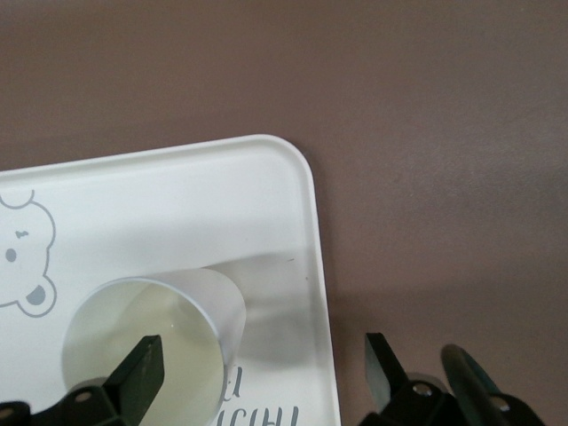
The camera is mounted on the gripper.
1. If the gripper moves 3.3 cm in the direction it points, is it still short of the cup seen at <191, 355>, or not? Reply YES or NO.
YES
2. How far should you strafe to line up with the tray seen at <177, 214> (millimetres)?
To line the gripper up with the tray seen at <177, 214>, it needs to move 61 mm left.
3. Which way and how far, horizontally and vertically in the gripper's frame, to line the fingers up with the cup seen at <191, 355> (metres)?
Aligning the claw with the cup seen at <191, 355> in the gripper's own frame takes 0.049 m left and 0.035 m down.
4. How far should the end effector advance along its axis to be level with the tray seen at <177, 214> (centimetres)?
Along the gripper's pointing direction, the tray seen at <177, 214> lies ahead of the fingertips by 7.3 cm.
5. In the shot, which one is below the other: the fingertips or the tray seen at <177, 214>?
The fingertips appear below the tray seen at <177, 214> in the shot.
